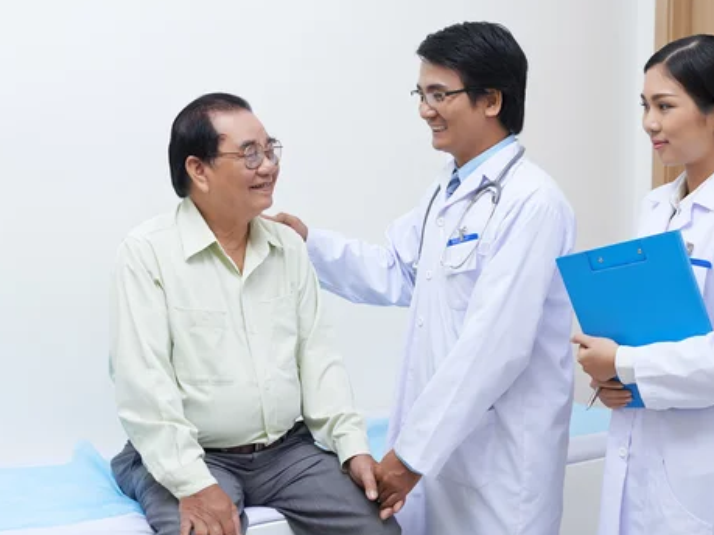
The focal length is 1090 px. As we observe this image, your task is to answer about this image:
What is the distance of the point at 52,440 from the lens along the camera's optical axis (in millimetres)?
2574

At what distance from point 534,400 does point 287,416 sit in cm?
48

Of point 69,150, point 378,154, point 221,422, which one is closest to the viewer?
point 221,422

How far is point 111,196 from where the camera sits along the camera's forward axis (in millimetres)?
2611

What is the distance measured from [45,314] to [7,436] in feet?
0.94

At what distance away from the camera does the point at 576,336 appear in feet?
6.45

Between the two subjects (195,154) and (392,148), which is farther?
(392,148)

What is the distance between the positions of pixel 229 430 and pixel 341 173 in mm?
1095

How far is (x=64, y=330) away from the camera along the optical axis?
2565 mm

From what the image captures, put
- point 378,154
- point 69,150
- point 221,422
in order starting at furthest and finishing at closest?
point 378,154 → point 69,150 → point 221,422

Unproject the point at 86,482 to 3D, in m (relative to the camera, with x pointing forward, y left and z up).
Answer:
(2.24, 0.55, -0.44)

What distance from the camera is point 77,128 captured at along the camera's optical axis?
101 inches

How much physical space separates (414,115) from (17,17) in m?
1.14

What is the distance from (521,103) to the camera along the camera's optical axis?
2.22 meters

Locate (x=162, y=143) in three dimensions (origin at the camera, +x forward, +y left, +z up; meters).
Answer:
(2.67, 0.47, 0.30)

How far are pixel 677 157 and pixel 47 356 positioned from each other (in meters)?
1.48

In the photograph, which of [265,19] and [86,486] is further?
[265,19]

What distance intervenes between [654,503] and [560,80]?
1.87 m

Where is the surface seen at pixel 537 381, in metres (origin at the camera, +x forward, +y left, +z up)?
(2.10, -0.35, -0.22)

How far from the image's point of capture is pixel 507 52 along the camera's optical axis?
2.16 meters

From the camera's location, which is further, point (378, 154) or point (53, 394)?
point (378, 154)

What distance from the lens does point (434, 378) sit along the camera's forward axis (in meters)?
2.05

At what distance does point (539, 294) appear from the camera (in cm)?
206
